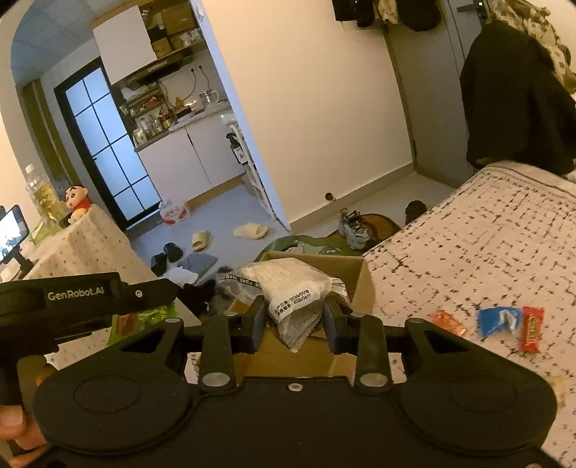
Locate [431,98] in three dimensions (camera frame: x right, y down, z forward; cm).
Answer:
(71.6, -73.2, 115.3)

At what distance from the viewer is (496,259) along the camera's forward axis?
0.330 meters

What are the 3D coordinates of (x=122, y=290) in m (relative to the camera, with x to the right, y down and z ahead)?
(-0.088, 0.027, 0.114)

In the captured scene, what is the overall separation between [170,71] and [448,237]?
110.76 inches

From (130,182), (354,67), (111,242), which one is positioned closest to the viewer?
(111,242)

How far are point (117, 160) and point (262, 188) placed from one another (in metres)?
1.961

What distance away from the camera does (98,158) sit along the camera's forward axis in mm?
2228

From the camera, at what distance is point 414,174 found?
155.9cm

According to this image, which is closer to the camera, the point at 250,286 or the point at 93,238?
the point at 250,286

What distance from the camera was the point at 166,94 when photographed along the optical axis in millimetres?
2232

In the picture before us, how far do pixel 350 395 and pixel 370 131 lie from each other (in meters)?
1.511

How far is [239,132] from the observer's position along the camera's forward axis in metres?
1.396

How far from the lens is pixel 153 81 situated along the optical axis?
207.4 centimetres

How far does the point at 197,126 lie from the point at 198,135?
0.249 feet

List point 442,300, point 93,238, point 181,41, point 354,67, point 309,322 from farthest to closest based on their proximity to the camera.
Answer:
1. point 181,41
2. point 354,67
3. point 93,238
4. point 442,300
5. point 309,322

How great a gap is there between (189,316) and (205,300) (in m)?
0.405

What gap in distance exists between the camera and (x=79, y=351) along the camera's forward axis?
1.242 feet

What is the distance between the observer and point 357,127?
133.6cm

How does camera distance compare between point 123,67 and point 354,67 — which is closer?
point 354,67

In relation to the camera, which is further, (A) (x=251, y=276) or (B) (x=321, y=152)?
(B) (x=321, y=152)

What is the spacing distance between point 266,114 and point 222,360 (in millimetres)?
1246

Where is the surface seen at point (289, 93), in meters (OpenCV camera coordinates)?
(-0.030, -0.672, 1.142)

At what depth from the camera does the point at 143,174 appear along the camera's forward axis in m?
2.504
